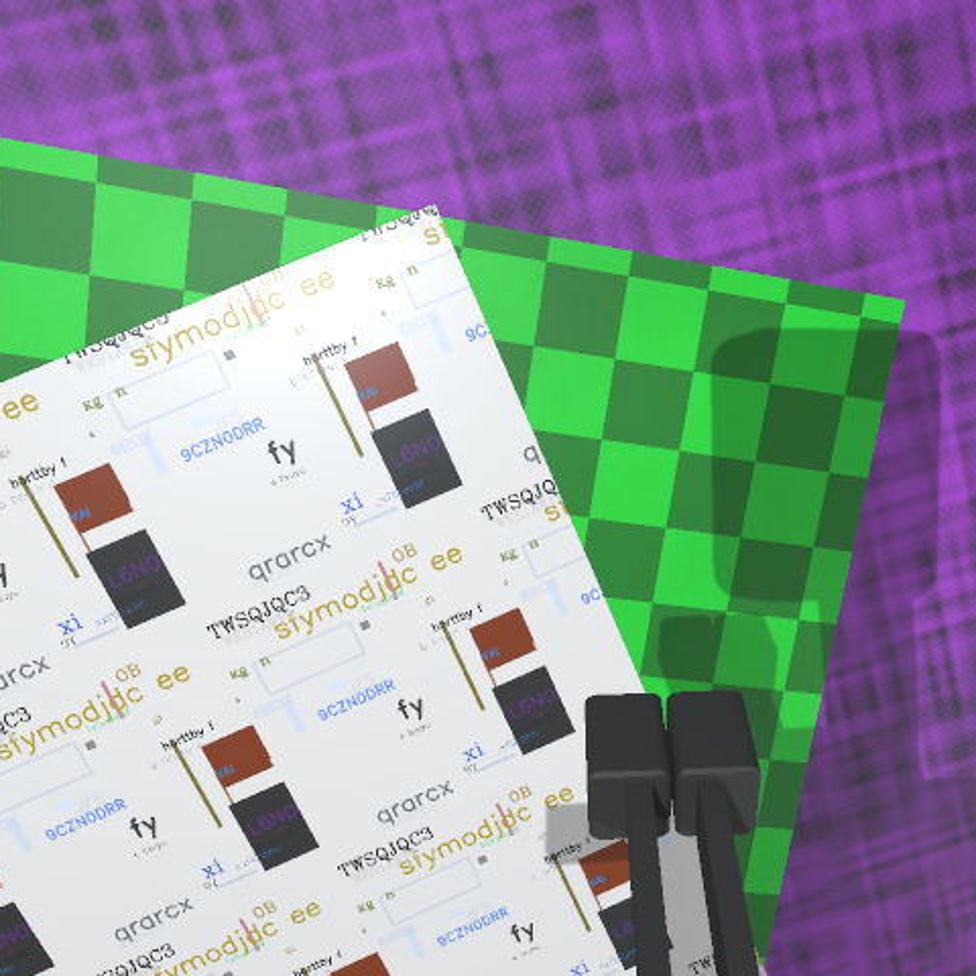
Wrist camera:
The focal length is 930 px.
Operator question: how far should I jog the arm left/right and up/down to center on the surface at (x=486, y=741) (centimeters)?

Left: 3.3 cm and down: 7.2 cm.

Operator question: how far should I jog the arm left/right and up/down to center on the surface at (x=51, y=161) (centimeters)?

Left: 11.5 cm and up: 5.4 cm.

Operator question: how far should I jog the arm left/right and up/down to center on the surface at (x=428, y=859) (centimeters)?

Left: 4.8 cm and down: 9.9 cm.

